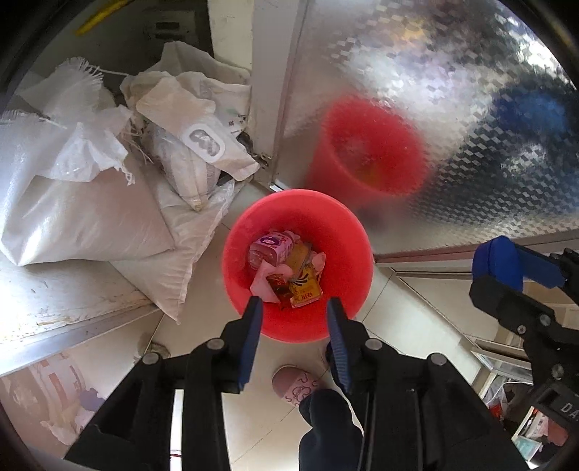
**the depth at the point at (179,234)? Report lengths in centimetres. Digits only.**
35.6

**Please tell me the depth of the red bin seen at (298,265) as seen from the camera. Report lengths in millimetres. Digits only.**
475

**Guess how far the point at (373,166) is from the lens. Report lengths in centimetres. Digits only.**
23.6

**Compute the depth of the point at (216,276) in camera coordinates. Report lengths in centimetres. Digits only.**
51.2

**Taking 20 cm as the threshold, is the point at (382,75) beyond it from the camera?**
No.

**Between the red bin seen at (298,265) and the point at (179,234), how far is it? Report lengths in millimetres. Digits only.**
251

